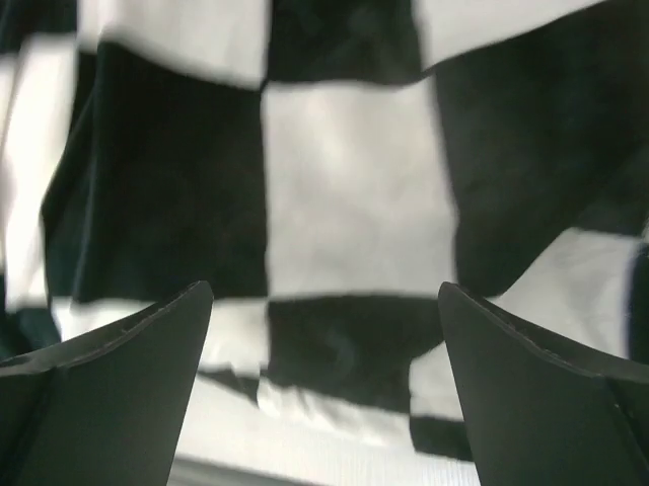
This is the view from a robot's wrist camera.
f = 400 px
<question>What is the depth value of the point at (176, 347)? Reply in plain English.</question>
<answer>About 4.7 inches from the camera.</answer>
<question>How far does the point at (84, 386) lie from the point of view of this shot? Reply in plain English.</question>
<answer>I'd estimate 2.9 inches.</answer>
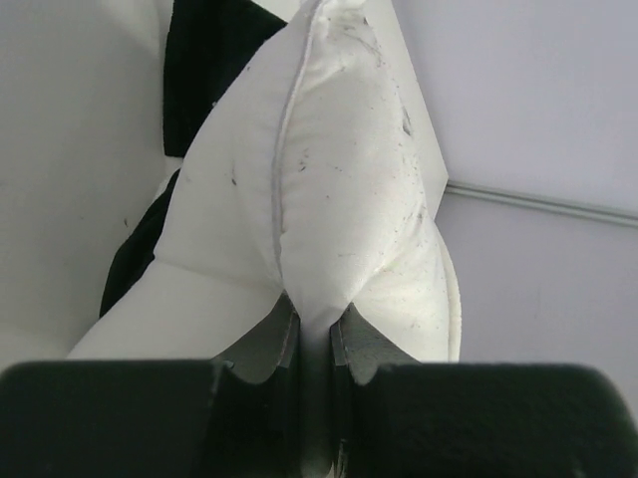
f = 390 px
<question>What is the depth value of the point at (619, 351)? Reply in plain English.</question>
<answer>About 33.3 inches from the camera.</answer>
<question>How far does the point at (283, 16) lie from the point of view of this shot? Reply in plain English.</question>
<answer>I'd estimate 15.0 inches.</answer>
